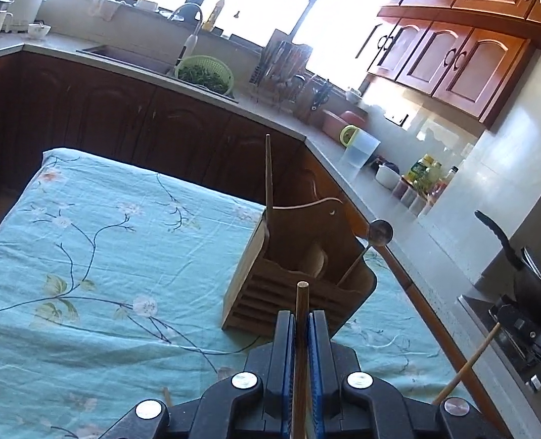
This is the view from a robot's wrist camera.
The teal flowered tablecloth at <95, 249> appears at a camera distance of 14.1 in.
Relative to the camera, point <346, 29> is deeper than the green colander at <204, 72> by 14.7 in.
The estimated depth of the metal spoon at <381, 232> from the camera is 14.7 in.
Measured from the camera, point <255, 182> is 58.6 in away.
Looking at point <367, 368> and point <353, 178>, the one further back is point <353, 178>.
Comparing point <412, 197> with point <398, 342>, the nearer to the camera is point <398, 342>.
The distance from the camera to point <342, 56> is 73.7 in.
